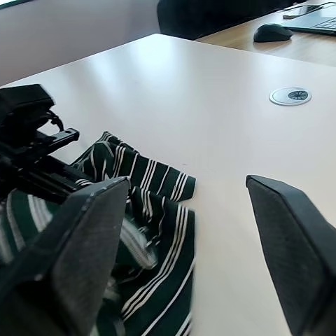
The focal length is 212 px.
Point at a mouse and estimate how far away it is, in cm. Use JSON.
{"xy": [272, 31], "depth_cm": 55.3}
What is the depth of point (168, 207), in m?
0.21
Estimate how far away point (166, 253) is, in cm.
18.1
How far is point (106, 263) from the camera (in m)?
0.08
